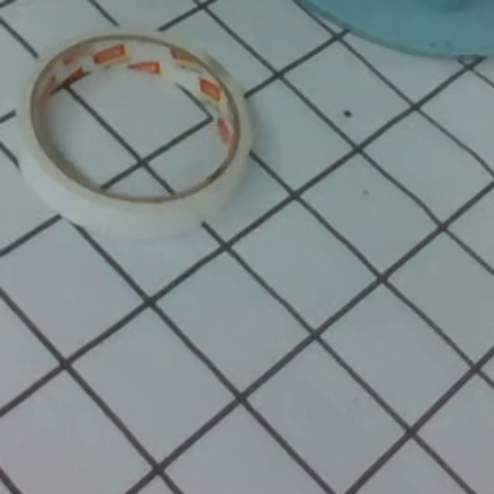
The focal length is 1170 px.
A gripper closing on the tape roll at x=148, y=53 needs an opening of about 3.6in.
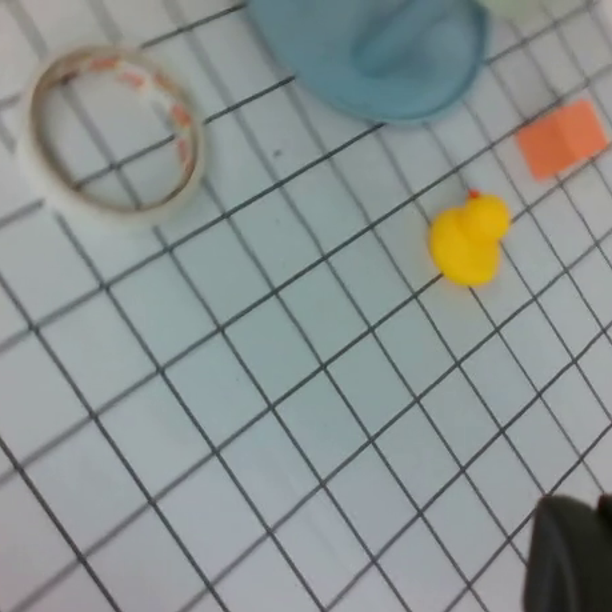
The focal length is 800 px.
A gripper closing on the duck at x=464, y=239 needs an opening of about 1.6in.
